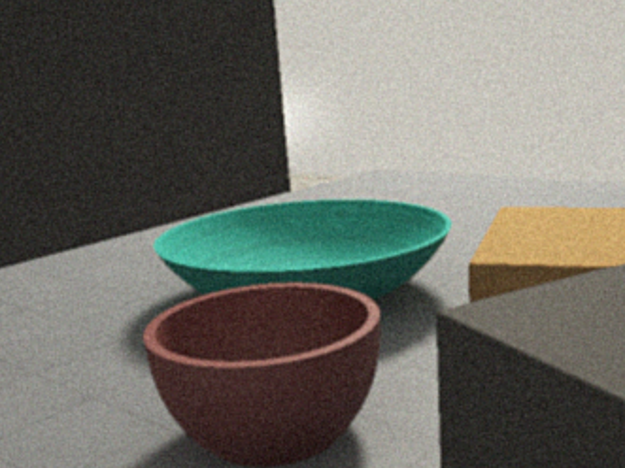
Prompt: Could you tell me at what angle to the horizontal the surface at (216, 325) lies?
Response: around 84°

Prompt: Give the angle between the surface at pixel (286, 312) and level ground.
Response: around 85°

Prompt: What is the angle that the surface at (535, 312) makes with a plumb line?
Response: around 90°

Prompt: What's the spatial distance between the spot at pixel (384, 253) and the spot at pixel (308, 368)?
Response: around 25 centimeters

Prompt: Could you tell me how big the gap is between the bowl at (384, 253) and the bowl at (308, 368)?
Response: around 4 centimeters

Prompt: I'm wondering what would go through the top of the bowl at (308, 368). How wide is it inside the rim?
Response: around 8 centimeters

